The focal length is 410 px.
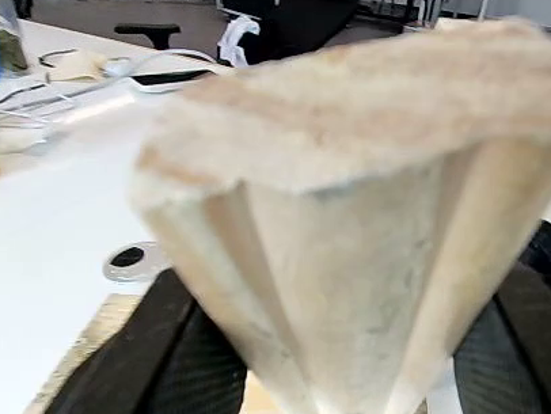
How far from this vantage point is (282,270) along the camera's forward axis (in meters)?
0.057

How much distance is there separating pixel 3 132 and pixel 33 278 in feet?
1.093

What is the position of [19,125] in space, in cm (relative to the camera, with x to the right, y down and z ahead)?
(-35.8, -11.4, 66.4)

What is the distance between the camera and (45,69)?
0.903 metres

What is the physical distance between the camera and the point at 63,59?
923 mm

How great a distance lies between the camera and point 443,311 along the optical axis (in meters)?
0.061

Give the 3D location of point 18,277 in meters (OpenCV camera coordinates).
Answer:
(-0.219, 0.062, 0.396)

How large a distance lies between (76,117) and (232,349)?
70.8 centimetres

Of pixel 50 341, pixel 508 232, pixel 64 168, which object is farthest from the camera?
pixel 64 168

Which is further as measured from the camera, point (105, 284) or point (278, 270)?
point (105, 284)

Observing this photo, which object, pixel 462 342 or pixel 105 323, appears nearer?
pixel 462 342

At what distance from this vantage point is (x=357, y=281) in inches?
2.19

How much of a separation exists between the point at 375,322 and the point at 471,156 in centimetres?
3.0

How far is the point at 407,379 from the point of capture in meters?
0.078

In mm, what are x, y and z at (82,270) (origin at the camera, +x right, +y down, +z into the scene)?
(-169, 58, 398)

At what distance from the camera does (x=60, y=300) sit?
0.369m

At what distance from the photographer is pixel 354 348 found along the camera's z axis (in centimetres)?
6.6

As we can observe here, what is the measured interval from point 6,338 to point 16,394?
5.7 cm

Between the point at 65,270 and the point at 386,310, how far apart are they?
39.6 centimetres

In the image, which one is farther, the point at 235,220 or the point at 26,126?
the point at 26,126

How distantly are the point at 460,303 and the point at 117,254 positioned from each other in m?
0.391

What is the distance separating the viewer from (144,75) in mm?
831

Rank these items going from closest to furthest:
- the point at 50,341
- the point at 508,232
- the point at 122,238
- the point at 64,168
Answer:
1. the point at 508,232
2. the point at 50,341
3. the point at 122,238
4. the point at 64,168
